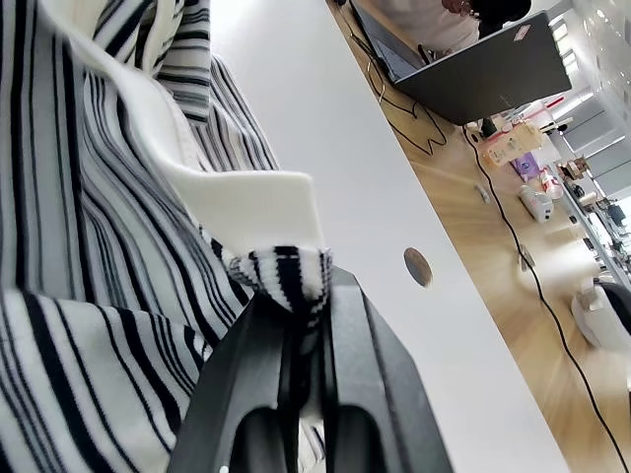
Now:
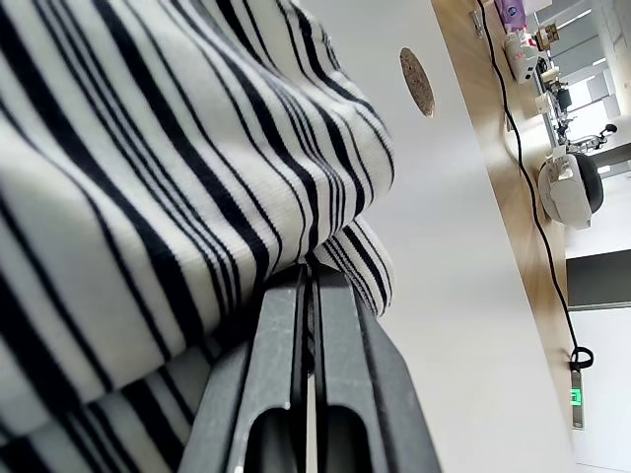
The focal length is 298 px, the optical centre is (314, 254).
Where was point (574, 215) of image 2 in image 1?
[615, 343]
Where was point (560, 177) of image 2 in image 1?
[591, 308]
